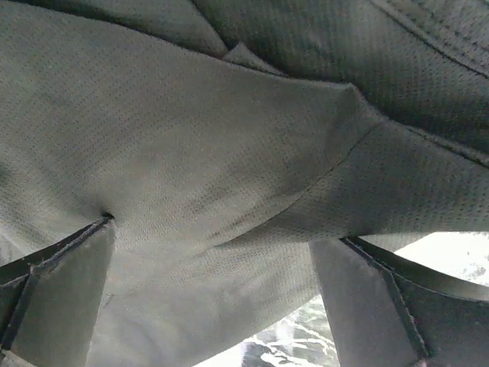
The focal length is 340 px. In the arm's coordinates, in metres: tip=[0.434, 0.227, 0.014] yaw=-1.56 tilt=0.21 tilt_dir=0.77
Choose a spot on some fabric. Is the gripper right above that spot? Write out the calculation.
Fabric: at (89, 99)
Going straight down, the gripper lands at: (211, 227)
Error right in the image ≈ -0.038 m
Error up in the image ≈ 0.060 m
Image right, in the arm's axes = (cos(yaw), sin(yaw)) = (cos(-1.56), sin(-1.56)) = (0.011, -1.000)
Image up, in the arm's axes = (-sin(yaw), cos(yaw)) = (1.000, 0.011)
Move = error right * image right + error up * image up = -0.038 * (0.011, -1.000) + 0.060 * (1.000, 0.011) = (0.060, 0.039) m
New position = tip + move = (0.434, 0.227) + (0.060, 0.039) = (0.494, 0.266) m
Distance to move = sqrt(0.060^2 + 0.039^2) = 0.072 m
Lined up (within 0.02 m)? 0.072 >= 0.02, so no
